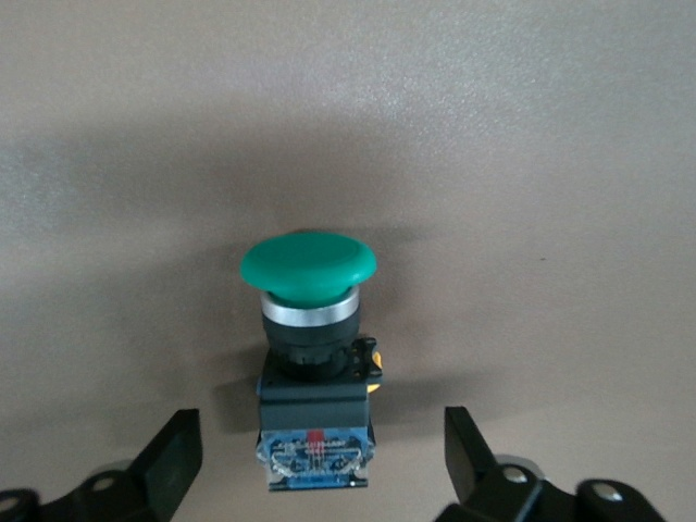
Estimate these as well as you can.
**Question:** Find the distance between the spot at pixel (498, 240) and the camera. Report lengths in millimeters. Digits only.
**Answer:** 140

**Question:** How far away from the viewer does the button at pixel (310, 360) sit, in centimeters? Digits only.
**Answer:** 12.3

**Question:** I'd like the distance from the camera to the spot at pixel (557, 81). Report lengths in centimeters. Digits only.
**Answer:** 12.6

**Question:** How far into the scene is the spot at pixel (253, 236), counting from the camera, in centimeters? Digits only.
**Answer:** 13.6

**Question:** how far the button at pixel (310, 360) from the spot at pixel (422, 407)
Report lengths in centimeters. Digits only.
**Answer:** 5.8

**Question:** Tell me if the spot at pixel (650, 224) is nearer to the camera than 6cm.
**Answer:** No.

